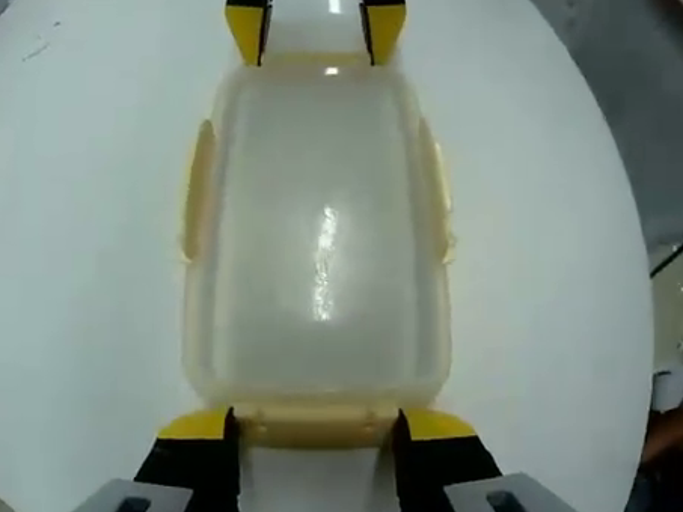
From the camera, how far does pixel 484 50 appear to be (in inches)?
7.55

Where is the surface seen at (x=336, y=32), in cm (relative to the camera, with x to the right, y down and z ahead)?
(0.1, -15.6, 18.3)

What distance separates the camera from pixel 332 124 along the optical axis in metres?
0.158

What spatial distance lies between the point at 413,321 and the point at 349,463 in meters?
0.070

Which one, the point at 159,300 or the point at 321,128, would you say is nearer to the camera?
the point at 159,300

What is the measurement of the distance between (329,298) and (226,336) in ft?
0.155

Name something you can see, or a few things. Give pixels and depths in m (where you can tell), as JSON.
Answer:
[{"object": "clear plastic container", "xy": [318, 231]}, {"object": "white round table", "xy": [47, 231], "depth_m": 0.134}]

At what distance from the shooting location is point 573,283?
148 millimetres

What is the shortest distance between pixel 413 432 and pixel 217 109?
0.182 metres

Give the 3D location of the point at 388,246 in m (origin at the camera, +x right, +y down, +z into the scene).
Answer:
(0.021, -0.004, 0.142)

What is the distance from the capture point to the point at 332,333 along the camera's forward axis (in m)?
0.131

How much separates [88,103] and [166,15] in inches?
4.26

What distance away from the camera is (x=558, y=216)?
0.158m

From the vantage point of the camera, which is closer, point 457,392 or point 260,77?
point 457,392

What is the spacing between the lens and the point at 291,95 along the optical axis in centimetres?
16.2

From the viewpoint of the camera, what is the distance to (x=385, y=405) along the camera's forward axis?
117 mm

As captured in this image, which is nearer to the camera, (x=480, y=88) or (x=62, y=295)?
(x=62, y=295)

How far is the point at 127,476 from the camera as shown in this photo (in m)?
0.106
